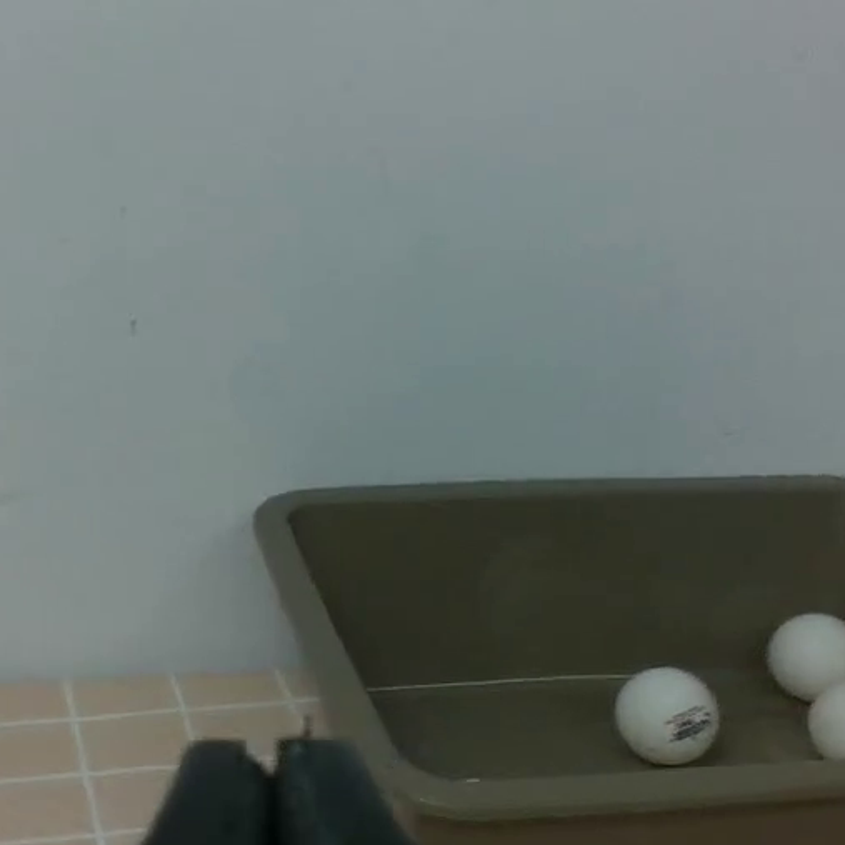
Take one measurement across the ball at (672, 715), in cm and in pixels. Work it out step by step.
Real size ≈ 4.0 cm
Edges: (615, 715), (719, 715)
Size in the image = 719 − 615 = 104 px
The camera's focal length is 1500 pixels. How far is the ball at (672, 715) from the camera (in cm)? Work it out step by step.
Distance = focal length × real size / size in the image = 1500 × 4.0 / 104 = 57.7 cm
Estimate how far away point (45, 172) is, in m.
0.58
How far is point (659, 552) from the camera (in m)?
0.68
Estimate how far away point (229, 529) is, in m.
0.66
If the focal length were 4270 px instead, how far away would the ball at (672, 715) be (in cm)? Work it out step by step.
Distance = focal length × real size / size in the image = 4270 × 4.0 / 104 = 164.2 cm
